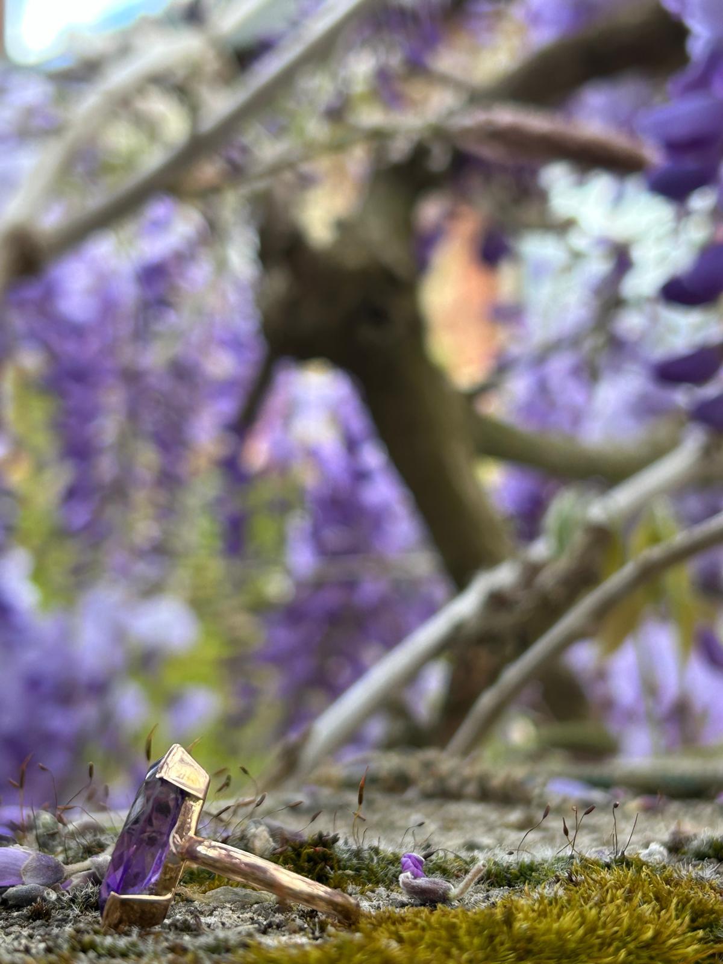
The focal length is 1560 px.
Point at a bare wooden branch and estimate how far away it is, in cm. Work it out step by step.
Pixel: (482, 605)
Edge pixels: (288, 755), (702, 440)
Size in the image = sqrt((702 - 288)^2 + (755 - 440)^2) = 520 px
Actual size ≈ 18.3 cm
Depth = focal length * actual size / size in the image = 1560 * 18.3 / 520 = 54.9 cm
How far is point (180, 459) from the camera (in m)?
1.130
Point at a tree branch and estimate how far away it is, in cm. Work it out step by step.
Pixel: (385, 376)
Edge pixels: (281, 214), (494, 564)
Size in the image = sqrt((494 - 281)^2 + (564 - 214)^2) = 410 px
Actual size ≈ 21.6 cm
Depth = focal length * actual size / size in the image = 1560 * 21.6 / 410 = 82.2 cm
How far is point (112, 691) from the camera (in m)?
0.854
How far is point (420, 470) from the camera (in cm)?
85.8
